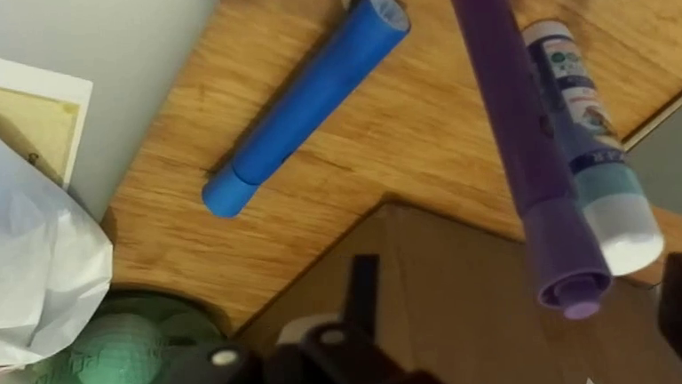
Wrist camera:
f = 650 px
**How far off is the wooden desktop @ (363, 159) from whoever took this picture (mm)? No need to be exact.**
284 millimeters

**How far is the point at (76, 3) from where the picture was taken (mm)? No need to be exact.**
196 millimeters

**From the camera's point of view, is the point at (367, 317) more than 60 millimeters away?**
yes

